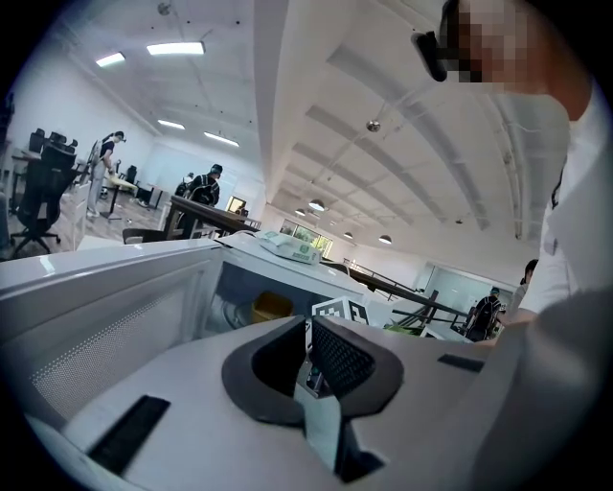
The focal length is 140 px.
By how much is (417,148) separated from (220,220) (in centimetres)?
355.7

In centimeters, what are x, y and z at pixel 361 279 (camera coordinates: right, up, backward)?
(40.7, -26.0, -105.4)

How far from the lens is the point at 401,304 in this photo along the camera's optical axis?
3.253 meters

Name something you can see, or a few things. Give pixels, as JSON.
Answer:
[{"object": "microwave door", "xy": [100, 321]}]

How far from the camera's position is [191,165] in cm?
390.8

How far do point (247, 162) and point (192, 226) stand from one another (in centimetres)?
471.4

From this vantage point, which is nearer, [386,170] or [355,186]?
[386,170]

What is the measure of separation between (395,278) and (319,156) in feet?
17.134

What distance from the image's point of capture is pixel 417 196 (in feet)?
11.357

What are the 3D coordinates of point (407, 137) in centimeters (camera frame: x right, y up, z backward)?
(191.2, 208.6, -207.3)

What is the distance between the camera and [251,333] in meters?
0.077

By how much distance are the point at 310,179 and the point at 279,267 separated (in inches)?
223.55

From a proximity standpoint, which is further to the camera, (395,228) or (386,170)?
(395,228)

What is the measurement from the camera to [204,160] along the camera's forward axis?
4.032 metres

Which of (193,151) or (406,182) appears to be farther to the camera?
(193,151)

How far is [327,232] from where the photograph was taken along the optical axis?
6.472 metres

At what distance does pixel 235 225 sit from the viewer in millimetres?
777

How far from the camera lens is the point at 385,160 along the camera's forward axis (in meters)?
2.983
